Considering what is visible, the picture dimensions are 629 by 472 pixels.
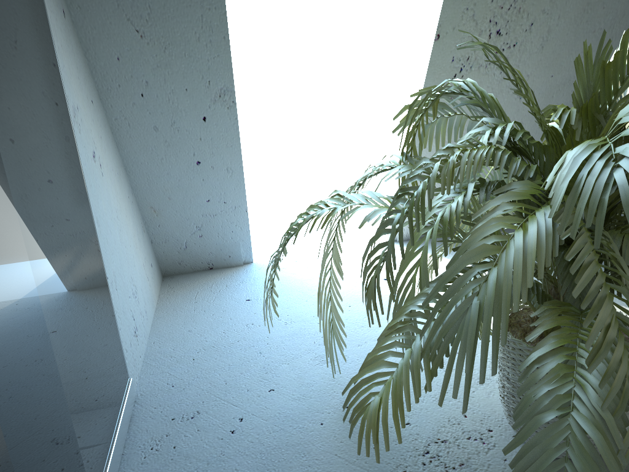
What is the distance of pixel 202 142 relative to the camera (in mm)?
1929

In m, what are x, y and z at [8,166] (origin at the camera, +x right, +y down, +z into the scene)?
(-0.51, -0.12, 0.90)

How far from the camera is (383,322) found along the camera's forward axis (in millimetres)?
1856

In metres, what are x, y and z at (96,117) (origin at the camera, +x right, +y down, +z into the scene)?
(-0.65, -0.35, 1.62)

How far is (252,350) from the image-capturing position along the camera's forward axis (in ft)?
5.79

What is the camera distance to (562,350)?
2.46 ft

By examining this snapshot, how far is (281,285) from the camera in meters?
2.27

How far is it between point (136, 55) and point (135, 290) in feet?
2.45

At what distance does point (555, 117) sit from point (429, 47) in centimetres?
96

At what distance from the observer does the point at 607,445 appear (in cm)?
65

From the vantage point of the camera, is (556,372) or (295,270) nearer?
(556,372)

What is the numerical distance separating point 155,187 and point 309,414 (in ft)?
3.57

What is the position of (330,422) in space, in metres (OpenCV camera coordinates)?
(0.04, 0.47, 1.36)

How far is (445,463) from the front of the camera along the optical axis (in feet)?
3.90

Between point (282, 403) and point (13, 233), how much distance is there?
0.84 meters

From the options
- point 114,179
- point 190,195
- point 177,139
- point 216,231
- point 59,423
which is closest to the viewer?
point 59,423

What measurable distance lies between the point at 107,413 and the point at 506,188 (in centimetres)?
100

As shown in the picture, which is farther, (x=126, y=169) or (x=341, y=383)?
(x=126, y=169)

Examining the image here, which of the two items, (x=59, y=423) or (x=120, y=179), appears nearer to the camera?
(x=59, y=423)

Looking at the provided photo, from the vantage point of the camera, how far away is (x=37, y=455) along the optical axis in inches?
33.2

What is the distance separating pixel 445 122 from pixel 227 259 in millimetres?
1415

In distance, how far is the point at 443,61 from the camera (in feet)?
6.11

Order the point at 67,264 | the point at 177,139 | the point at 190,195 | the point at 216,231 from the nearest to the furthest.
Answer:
the point at 67,264
the point at 177,139
the point at 190,195
the point at 216,231
